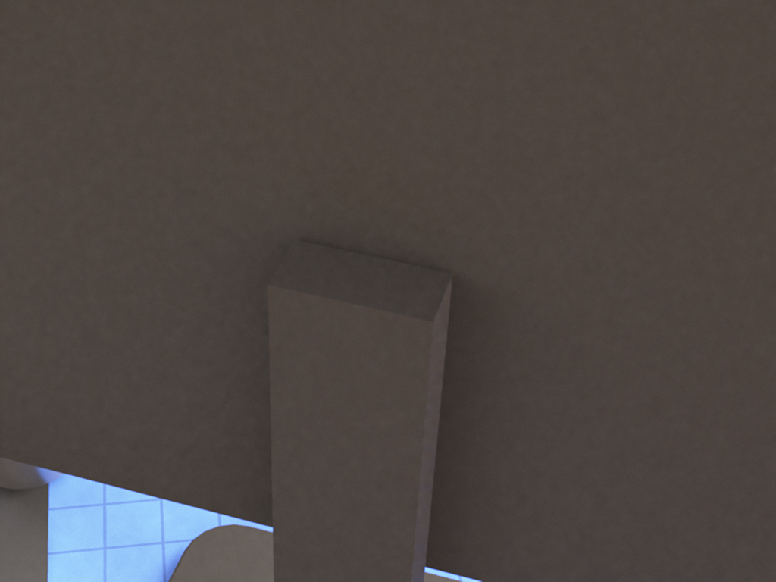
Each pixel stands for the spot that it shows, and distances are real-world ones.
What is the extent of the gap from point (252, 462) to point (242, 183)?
135mm

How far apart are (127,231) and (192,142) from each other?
0.168ft

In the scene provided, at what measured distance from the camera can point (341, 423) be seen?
0.474 m

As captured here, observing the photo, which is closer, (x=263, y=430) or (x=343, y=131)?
(x=343, y=131)

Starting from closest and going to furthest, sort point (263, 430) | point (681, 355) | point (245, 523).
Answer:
point (681, 355) → point (263, 430) → point (245, 523)

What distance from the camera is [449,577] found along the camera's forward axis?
2.311 ft

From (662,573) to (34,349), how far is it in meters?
0.255

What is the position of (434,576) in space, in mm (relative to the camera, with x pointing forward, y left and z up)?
(692, -23, -144)

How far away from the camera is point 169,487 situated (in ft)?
1.860

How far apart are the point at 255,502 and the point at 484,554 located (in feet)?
0.313

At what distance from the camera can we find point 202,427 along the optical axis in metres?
0.537

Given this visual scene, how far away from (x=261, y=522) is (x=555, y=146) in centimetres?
23.0

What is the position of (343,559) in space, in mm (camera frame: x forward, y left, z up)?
(520, 17, -102)

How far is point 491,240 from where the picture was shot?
43.9cm

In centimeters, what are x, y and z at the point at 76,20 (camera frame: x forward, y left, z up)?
(43.2, 9.8, 8.5)

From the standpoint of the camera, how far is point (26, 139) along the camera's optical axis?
469 millimetres

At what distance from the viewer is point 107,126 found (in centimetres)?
45.5

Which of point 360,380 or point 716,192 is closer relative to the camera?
point 716,192

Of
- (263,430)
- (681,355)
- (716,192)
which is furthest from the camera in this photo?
(263,430)

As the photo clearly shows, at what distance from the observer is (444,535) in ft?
1.759

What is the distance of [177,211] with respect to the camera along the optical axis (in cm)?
47.0

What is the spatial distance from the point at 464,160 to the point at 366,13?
0.181ft

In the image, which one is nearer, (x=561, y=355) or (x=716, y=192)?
(x=716, y=192)
